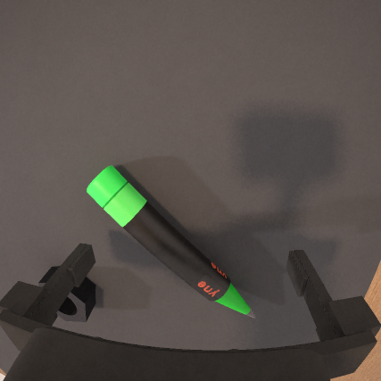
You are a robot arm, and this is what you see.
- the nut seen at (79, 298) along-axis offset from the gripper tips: 0.2 inches
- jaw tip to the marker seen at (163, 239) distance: 0.6 inches
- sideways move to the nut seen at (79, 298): left by 3.0 inches
